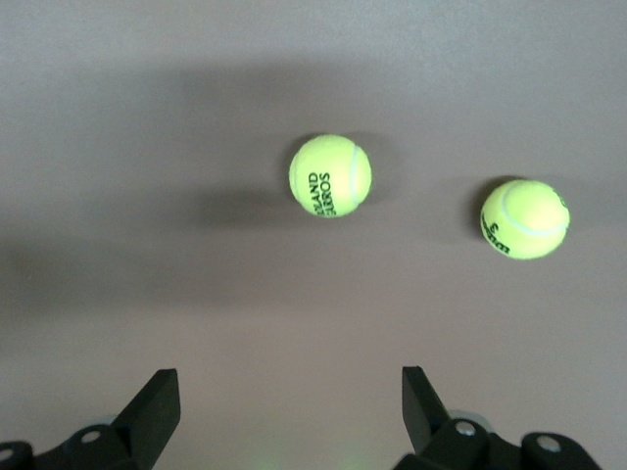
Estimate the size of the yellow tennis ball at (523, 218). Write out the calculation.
Physical span ≈ 6.7 cm
Opposite edges: (495, 190), (554, 249)
Span in the image = √((554 - 495)² + (249 - 190)²) = 83 px
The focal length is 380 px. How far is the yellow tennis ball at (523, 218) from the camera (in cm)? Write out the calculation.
Distance from the camera = focal length × physical span / span in the image = 380 × 6.7 / 83 = 30.7 cm
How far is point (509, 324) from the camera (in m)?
0.41
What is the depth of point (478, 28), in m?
0.29
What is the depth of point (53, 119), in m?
0.34
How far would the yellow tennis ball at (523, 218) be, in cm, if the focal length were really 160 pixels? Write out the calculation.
Distance from the camera = focal length × physical span / span in the image = 160 × 6.7 / 83 = 12.9 cm
